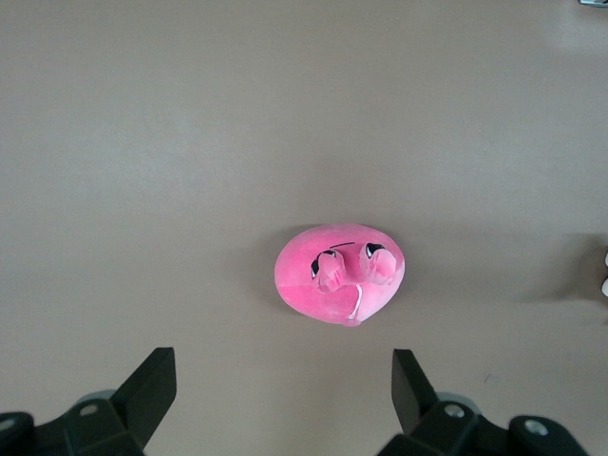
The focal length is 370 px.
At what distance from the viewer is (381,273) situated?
0.438 meters

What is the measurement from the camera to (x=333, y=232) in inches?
20.28

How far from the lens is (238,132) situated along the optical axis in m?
0.594

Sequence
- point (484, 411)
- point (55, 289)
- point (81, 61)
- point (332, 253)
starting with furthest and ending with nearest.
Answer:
1. point (484, 411)
2. point (55, 289)
3. point (81, 61)
4. point (332, 253)

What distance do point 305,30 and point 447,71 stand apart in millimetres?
241

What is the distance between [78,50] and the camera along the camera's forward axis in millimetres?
567

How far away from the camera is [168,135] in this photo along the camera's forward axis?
589 millimetres

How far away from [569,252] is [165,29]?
77.4 cm

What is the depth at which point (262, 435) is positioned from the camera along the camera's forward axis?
660 millimetres

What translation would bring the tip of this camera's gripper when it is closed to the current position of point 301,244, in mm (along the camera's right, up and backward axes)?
(3, 45, -352)

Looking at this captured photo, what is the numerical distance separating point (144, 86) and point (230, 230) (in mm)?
263

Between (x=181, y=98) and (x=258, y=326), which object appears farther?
(x=258, y=326)

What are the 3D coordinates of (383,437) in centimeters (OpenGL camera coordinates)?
(14.0, -37.8, -67.2)

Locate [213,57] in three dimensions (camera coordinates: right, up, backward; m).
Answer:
(-0.148, 0.276, -0.578)

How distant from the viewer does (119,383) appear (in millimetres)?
635

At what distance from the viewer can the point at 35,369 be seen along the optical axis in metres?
0.624

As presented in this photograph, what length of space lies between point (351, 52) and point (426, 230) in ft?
1.041

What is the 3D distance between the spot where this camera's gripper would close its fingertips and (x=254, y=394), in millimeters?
542

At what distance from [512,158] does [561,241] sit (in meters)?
0.176

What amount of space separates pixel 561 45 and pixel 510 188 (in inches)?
9.70

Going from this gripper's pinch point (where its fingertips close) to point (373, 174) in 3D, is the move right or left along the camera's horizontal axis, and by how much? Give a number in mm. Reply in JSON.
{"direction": "right", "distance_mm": 122}

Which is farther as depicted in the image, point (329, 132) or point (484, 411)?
point (484, 411)

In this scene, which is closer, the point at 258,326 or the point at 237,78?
the point at 237,78

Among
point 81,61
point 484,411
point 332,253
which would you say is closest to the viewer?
point 332,253

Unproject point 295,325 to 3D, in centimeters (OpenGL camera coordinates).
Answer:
(-1.9, -16.2, -63.9)

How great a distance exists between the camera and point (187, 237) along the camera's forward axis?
61.1cm

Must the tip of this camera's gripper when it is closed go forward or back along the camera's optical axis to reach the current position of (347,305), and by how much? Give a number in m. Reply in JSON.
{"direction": "forward", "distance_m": 0.332}
